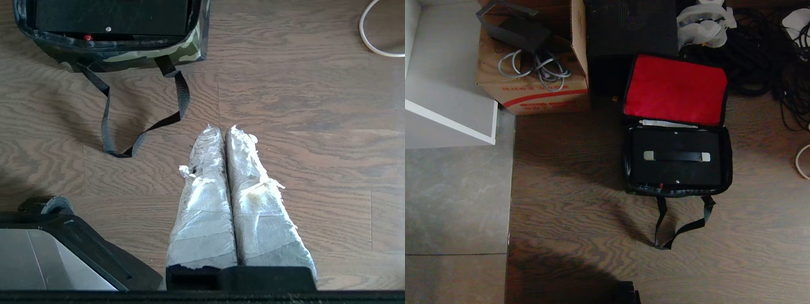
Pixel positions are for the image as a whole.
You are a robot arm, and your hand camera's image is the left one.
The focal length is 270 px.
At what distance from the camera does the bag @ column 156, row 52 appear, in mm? 451
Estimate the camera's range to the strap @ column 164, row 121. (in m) 0.574
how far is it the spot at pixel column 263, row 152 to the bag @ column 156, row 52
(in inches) 11.7
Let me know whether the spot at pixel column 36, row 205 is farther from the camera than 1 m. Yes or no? no
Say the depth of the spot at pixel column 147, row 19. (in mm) 450
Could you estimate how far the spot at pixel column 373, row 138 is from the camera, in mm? 571
